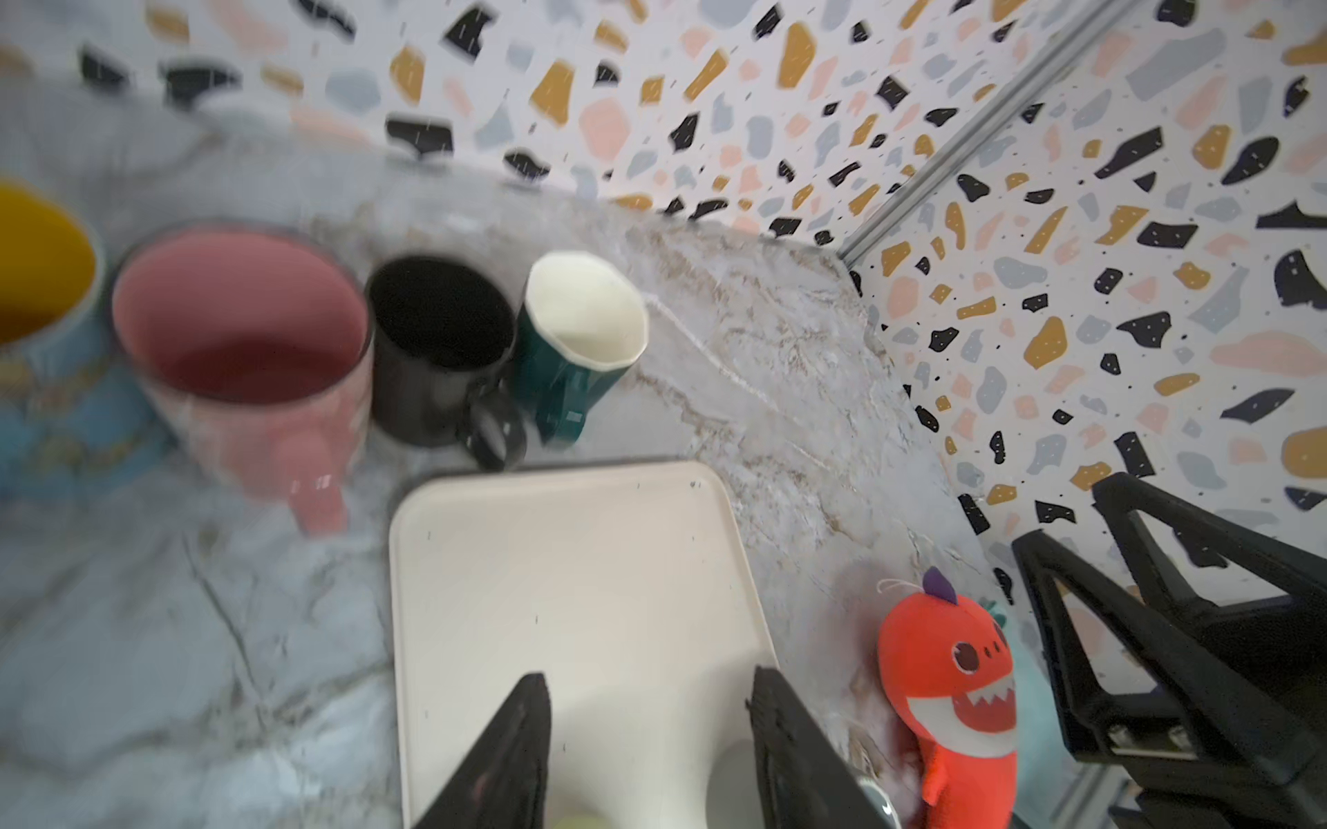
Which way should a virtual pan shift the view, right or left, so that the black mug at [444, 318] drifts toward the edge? right
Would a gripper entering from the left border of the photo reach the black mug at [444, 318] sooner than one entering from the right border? yes
